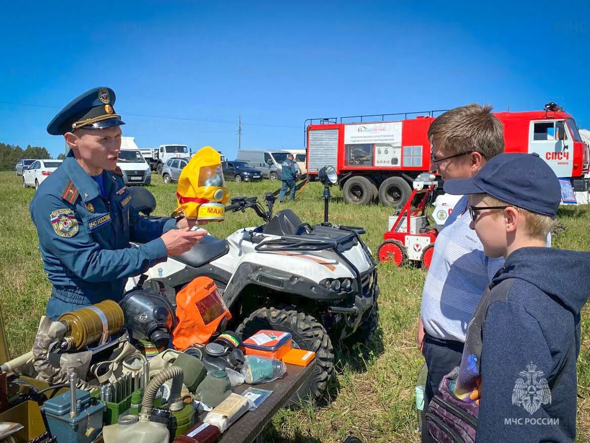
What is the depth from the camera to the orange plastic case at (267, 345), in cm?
229.9
